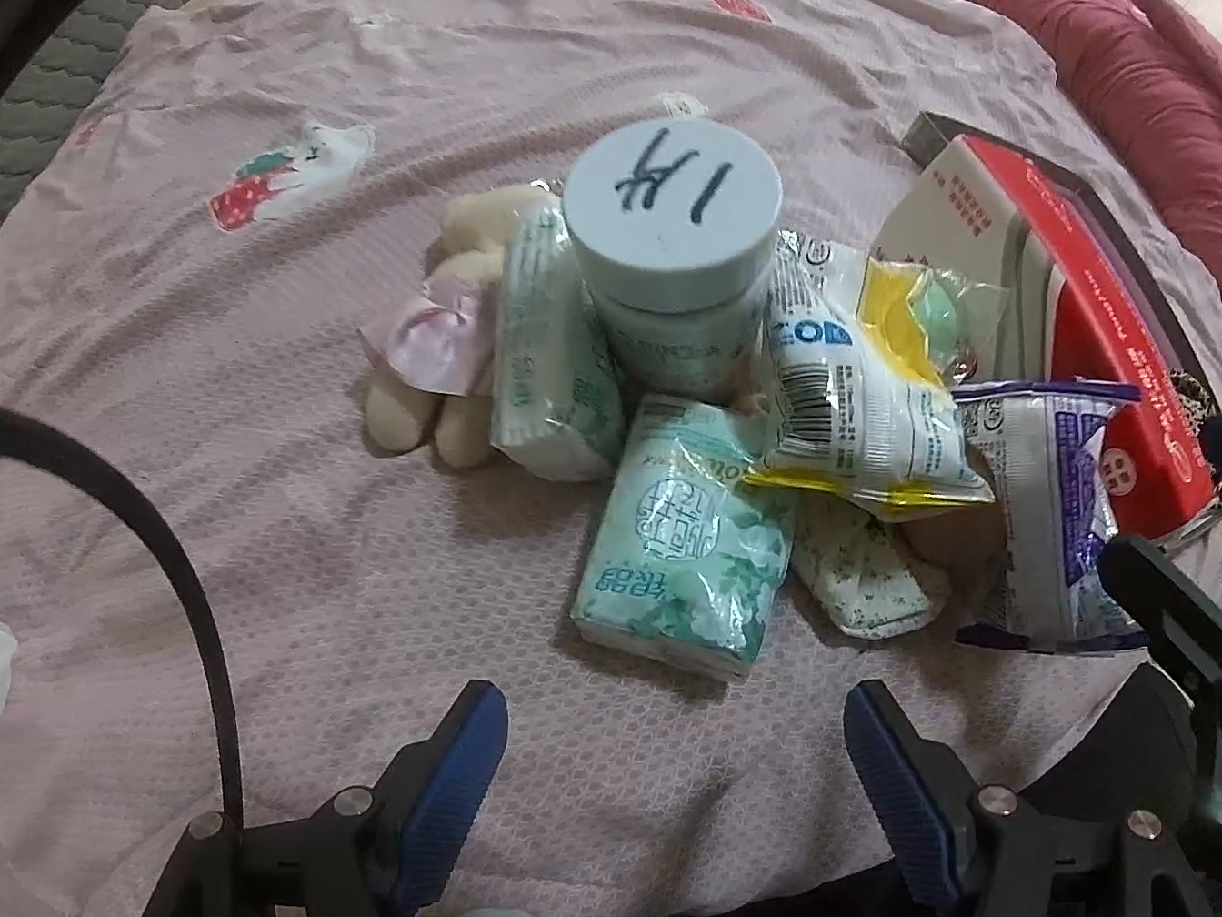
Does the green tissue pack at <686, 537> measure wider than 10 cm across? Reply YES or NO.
NO
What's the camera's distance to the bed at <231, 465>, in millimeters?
About 147 mm.
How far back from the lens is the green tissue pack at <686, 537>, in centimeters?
15.3 cm, roughly.
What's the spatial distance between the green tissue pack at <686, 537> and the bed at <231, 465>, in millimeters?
About 160 mm.
